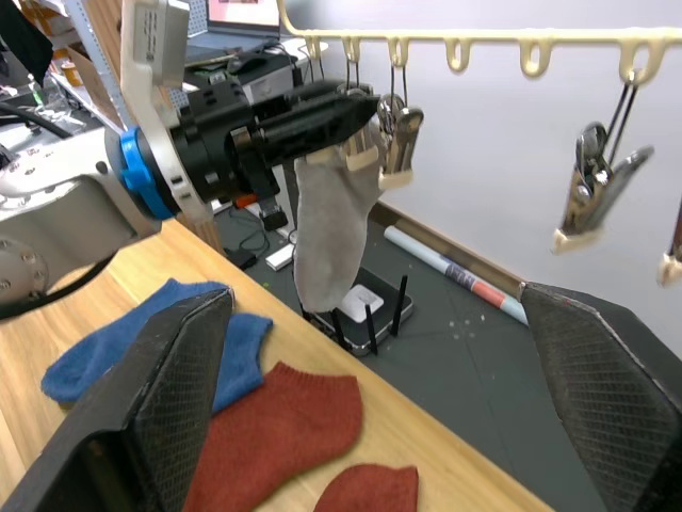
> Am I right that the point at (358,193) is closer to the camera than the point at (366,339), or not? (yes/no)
Yes.
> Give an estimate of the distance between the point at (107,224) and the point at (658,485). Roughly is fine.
About 23 centimeters.
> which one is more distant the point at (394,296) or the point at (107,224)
The point at (394,296).
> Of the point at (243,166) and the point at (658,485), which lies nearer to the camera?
The point at (658,485).
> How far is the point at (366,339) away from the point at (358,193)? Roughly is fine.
About 82 centimeters.
